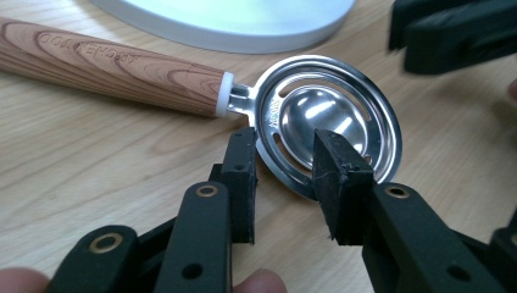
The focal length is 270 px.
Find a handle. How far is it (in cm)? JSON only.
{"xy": [71, 59], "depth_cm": 9.7}
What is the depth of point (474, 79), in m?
0.19
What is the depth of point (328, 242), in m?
0.11
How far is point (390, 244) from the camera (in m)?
0.06
